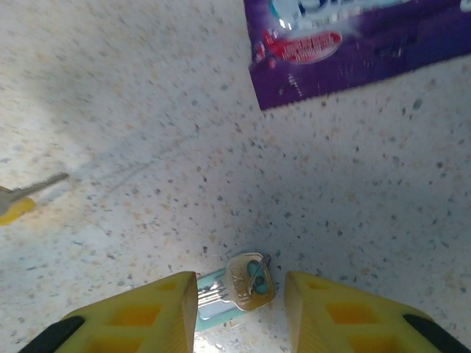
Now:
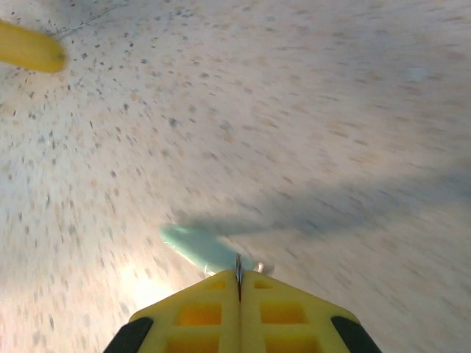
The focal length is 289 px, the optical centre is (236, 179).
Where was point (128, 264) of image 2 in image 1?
out of view
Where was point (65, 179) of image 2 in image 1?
hidden
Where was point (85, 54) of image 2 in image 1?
[158, 190]
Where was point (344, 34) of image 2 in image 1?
[448, 164]
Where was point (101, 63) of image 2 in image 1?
[176, 200]
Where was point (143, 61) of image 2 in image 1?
[219, 198]
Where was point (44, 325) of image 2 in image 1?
out of view
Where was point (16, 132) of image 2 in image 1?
[96, 273]
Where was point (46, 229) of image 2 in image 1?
out of view
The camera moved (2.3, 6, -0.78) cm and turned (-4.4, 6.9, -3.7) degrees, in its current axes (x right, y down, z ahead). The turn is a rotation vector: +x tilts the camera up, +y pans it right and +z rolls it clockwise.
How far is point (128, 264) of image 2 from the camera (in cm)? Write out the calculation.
Match in image 1: out of view, so can't triangulate
Estimated depth ≈ 13.8 cm
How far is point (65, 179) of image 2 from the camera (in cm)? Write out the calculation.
Match in image 1: hidden, so can't triangulate
Estimated depth ≈ 14.9 cm
